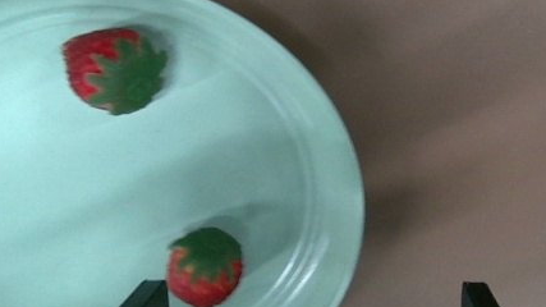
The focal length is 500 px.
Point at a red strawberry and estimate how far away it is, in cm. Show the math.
Pixel: (115, 68)
Edges: (108, 29), (127, 113)
Apparent size = sqrt((127 - 108)**2 + (113 - 29)**2) = 86 px
Real size ~ 3.0 cm
Depth = focal length * real size / apparent size = 500 * 3.0 / 86 = 17.4 cm
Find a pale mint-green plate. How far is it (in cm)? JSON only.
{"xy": [64, 198], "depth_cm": 20.2}
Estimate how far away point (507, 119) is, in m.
0.234
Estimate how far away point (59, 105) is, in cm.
19.0
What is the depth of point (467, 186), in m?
0.241
